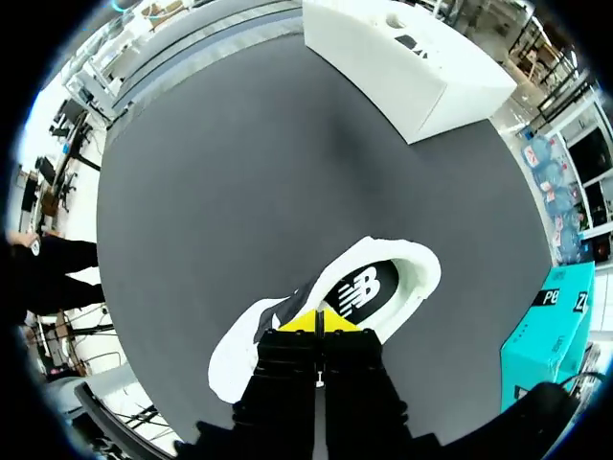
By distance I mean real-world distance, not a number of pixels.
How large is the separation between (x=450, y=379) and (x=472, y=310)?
12.2 cm

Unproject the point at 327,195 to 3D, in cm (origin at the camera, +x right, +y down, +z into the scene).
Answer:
(0.8, -5.4, 26.1)

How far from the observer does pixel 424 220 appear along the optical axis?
10.09 inches

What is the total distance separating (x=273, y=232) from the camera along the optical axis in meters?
0.254

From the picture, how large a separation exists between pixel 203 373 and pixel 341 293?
25.2 cm

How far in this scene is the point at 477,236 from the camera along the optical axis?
253mm

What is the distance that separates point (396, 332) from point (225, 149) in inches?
14.48

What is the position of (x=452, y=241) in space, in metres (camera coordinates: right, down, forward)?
(0.194, 0.009, 0.251)

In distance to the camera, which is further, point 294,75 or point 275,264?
point 294,75

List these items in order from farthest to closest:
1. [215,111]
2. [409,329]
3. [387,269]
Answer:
[215,111], [409,329], [387,269]

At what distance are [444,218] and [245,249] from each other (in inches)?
11.23

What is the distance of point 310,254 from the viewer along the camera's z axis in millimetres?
249

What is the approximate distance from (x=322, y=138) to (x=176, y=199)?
0.252m

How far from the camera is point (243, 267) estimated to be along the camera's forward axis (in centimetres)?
24.6

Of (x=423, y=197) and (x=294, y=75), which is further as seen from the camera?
(x=294, y=75)

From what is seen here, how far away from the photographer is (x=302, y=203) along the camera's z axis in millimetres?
260

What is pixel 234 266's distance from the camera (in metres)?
0.246

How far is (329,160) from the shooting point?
270 mm

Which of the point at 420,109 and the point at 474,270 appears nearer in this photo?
the point at 420,109

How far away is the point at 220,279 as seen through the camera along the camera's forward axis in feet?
0.797

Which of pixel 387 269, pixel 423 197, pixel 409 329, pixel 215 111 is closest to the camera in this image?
pixel 387 269

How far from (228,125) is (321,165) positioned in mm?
187

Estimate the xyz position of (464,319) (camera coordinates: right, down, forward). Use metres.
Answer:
(0.220, 0.128, 0.232)
